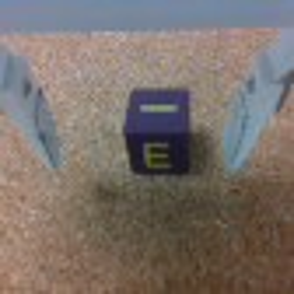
Query: What's the real length of the block located at <155, 124>, longest dimension?
Result: About 4.8 centimetres
Query: Does the block located at <155, 124> have a width larger than 6 centimetres?
Result: No
